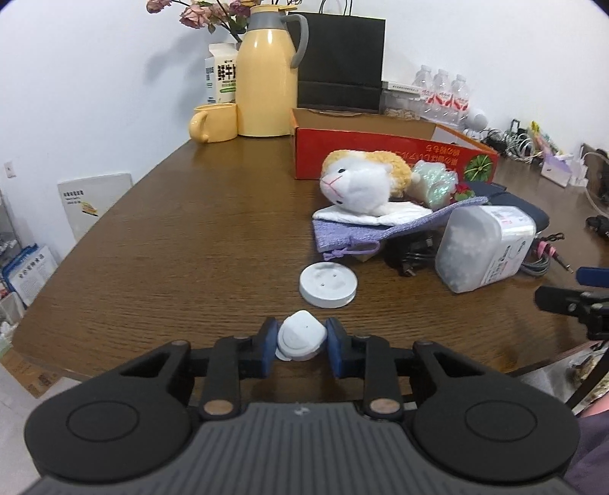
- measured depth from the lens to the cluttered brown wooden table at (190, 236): 26 cm
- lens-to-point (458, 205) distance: 19 cm
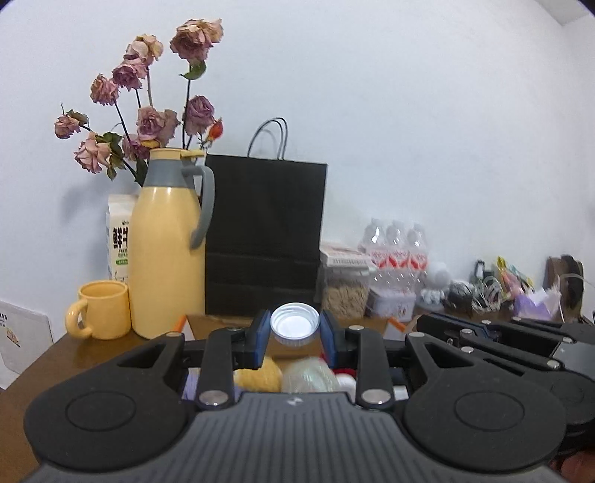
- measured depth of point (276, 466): 4 cm
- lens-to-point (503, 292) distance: 69 cm
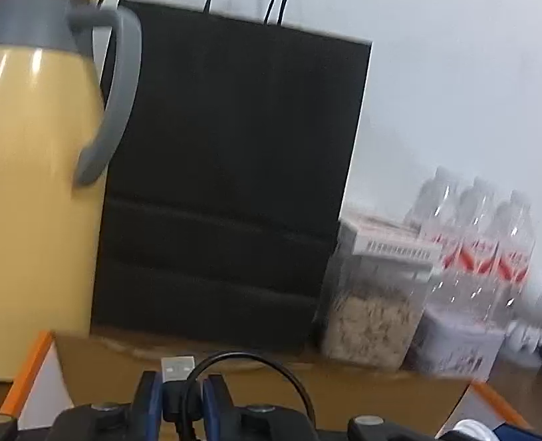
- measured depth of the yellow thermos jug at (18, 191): 31 cm
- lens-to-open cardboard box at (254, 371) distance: 32 cm
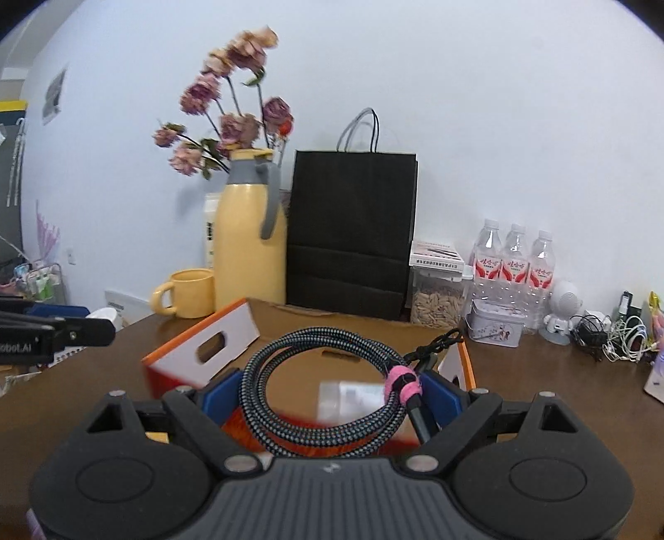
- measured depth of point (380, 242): 57 cm
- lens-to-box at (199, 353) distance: 37 cm
